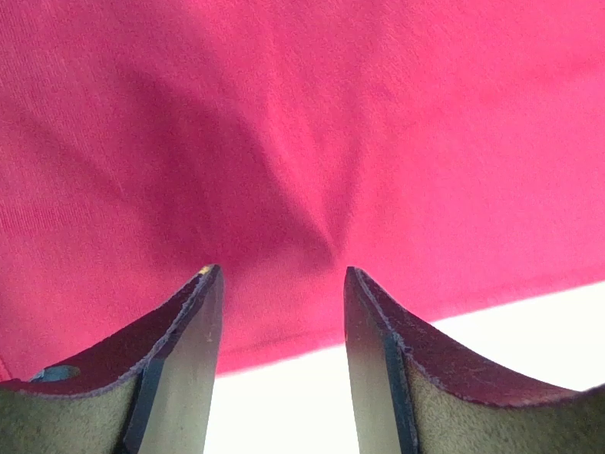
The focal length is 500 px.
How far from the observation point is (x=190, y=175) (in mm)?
148

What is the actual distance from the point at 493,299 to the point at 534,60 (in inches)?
3.36

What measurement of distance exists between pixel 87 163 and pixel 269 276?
6.6cm

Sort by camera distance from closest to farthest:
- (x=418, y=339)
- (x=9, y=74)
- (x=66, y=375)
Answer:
(x=66, y=375) → (x=418, y=339) → (x=9, y=74)

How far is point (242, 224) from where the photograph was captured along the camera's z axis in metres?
0.16

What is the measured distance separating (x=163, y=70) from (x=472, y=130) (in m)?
0.10

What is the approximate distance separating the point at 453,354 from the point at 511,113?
10.5 centimetres

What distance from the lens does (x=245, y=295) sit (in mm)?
166

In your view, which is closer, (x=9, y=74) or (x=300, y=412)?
(x=9, y=74)

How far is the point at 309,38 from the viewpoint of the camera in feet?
0.46

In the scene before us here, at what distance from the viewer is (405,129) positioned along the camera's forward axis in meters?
0.16

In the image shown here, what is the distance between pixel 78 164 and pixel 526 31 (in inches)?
5.51

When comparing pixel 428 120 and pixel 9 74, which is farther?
pixel 428 120

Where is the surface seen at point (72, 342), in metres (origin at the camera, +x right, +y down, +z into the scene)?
(-0.076, 0.038, 0.162)

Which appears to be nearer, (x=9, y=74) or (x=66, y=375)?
(x=66, y=375)

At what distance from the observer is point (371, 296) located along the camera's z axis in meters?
0.12

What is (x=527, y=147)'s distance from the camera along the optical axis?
0.17m

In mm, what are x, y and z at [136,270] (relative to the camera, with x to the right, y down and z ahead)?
(-53, 14, 156)

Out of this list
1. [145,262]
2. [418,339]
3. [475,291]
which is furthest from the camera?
[475,291]

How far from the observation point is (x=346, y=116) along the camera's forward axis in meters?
0.15

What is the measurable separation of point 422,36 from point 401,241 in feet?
0.22

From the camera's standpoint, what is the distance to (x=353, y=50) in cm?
14.5

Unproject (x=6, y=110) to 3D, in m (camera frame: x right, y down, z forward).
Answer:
(-0.081, -0.032, 0.132)
